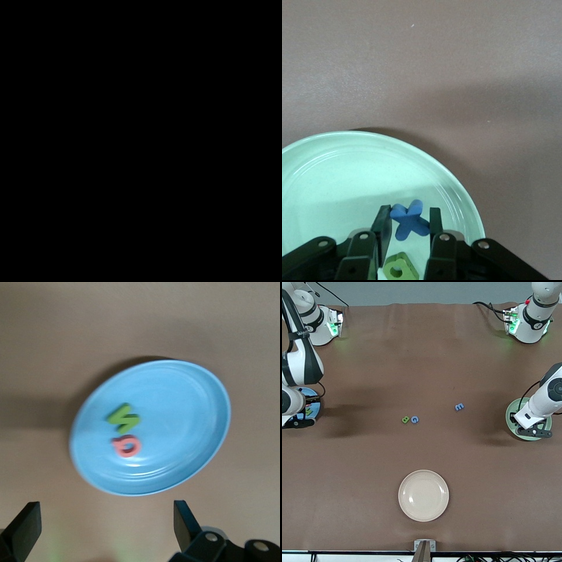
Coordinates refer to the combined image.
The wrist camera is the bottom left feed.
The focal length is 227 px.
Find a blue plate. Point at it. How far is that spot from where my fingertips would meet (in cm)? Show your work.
Where the fingertips would meet: at (107, 505), depth ≈ 16.4 cm
Blue plate: at (190, 411), depth ≈ 28.8 cm
Ahead = object depth − fingertip depth = 28.8 − 16.4 = 12.4 cm
Right of the fingertips ≈ 9.9 cm
Down from the fingertips ≈ -7.5 cm
Total distance = √(ahead² + right² + down²) = √(12.4² + 9.9² + (-7.5)²) = 17.6 cm
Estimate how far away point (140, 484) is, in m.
0.325
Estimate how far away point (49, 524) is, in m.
0.350
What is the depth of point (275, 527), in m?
0.548
